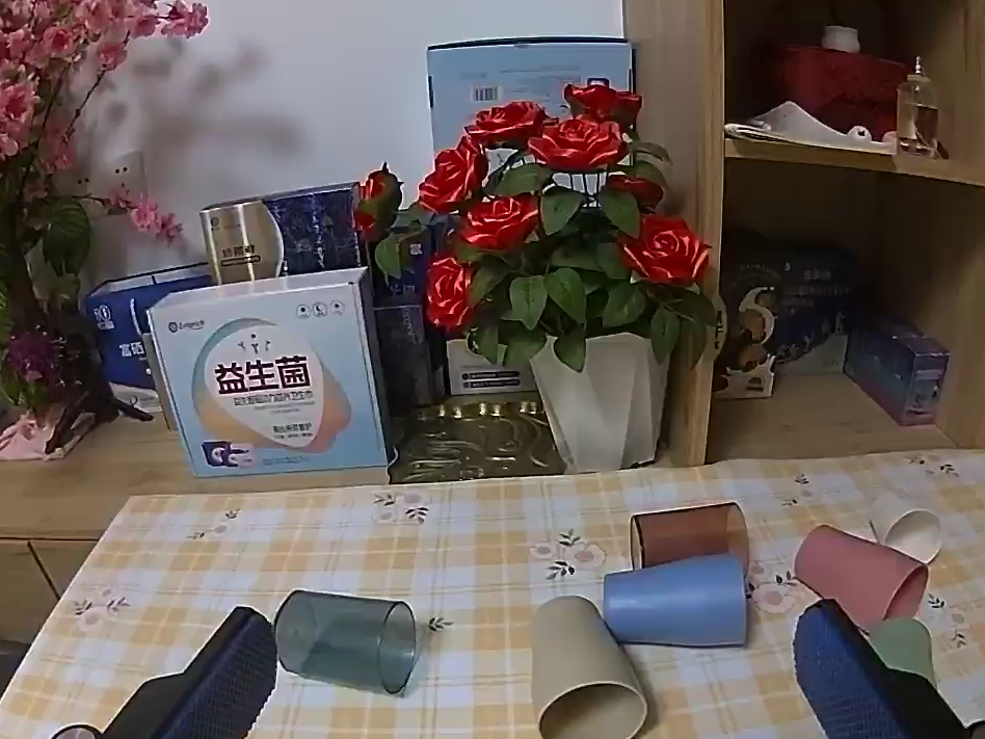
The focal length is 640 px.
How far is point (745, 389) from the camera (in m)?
0.898
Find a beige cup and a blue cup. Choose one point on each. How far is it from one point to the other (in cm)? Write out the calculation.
Beige cup: pixel (575, 715), depth ≈ 41.9 cm
Blue cup: pixel (690, 603), depth ≈ 44.4 cm
Offset across the image ≈ 11.4 cm
Depth offset = 44.4 - 41.9 = 2.5 cm
Distance = √(offset across the image² + depth offset²) = √(11.4² + 2.5²) = 11.7 cm
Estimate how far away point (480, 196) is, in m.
0.549
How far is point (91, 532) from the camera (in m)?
0.675
